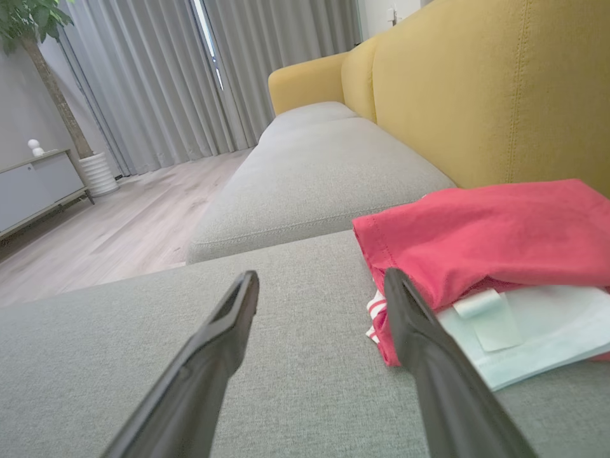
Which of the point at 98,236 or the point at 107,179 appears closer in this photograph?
the point at 98,236

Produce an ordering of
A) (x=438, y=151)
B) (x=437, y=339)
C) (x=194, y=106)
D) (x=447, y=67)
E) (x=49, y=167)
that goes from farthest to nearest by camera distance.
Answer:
(x=194, y=106), (x=49, y=167), (x=438, y=151), (x=447, y=67), (x=437, y=339)

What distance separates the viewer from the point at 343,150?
2.765 ft

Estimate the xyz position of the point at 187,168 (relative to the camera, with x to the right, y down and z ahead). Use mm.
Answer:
(-1216, -625, 3349)

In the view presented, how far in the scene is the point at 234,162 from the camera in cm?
302.6

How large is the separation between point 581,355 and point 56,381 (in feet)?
1.25

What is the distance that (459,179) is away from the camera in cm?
62.4

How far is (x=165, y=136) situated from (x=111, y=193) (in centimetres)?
95.6

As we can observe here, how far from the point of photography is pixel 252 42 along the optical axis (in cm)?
327.0

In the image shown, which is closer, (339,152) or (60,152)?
(339,152)

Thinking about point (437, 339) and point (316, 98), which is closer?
point (437, 339)

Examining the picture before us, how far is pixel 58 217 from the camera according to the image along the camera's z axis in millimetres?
2657

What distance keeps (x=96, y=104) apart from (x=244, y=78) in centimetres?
164.5

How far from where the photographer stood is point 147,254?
58.63 inches

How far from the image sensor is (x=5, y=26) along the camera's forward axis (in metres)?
2.42

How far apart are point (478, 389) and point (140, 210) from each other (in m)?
2.49

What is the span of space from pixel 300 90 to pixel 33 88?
238.3cm

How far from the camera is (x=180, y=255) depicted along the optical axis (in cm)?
140.0

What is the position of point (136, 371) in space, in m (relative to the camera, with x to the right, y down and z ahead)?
(-0.133, 0.113, 0.242)

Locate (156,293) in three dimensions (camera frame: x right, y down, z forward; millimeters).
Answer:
(-172, 75, 363)

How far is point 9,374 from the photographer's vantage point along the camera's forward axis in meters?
0.28

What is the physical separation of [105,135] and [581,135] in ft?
13.90

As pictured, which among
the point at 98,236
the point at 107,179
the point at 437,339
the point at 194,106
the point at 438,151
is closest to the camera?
the point at 437,339
